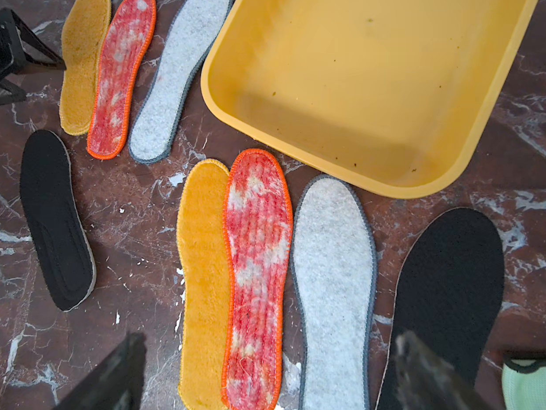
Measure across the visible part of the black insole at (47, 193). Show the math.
True span ~ 23.4 cm
Edges: (33, 132), (75, 306)
Apparent span = sqrt((75 - 33)**2 + (306 - 132)**2) = 179 px
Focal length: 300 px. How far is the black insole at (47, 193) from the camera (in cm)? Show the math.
Depth = focal length * true span / apparent span = 300 * 23.4 / 179 = 39.2 cm
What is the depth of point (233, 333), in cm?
28.9
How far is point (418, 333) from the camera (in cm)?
25.8
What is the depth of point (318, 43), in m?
0.35
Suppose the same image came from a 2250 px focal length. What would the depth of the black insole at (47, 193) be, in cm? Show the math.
Depth = focal length * true span / apparent span = 2250 * 23.4 / 179 = 294.1 cm
